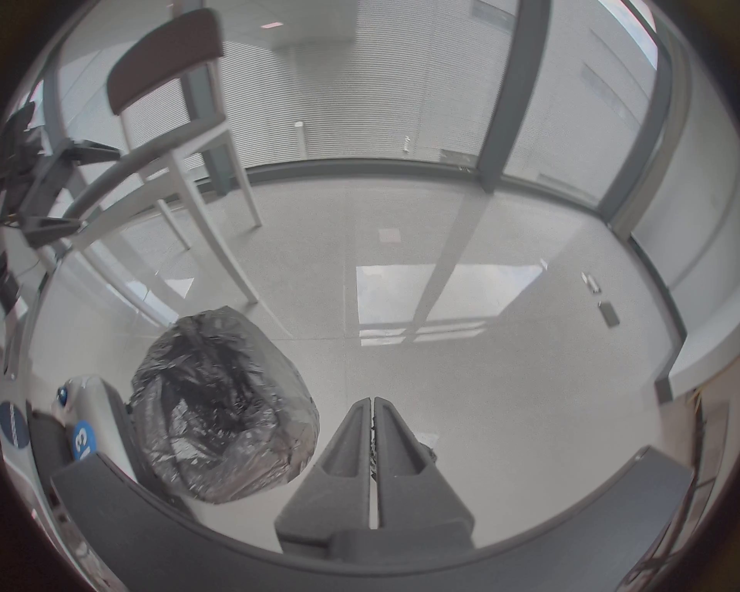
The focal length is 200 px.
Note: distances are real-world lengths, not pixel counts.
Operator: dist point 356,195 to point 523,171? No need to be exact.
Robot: 1130 millimetres.
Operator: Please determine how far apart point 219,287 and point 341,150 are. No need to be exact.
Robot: 876 millimetres.
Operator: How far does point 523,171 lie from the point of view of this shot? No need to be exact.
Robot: 954 millimetres.
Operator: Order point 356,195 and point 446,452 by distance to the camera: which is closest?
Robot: Point 446,452.
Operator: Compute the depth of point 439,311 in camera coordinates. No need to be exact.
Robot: 519 millimetres.
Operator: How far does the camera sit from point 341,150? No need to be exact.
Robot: 896 millimetres.
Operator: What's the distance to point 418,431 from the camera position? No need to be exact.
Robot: 359 millimetres.
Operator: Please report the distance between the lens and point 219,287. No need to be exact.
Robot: 538 millimetres.
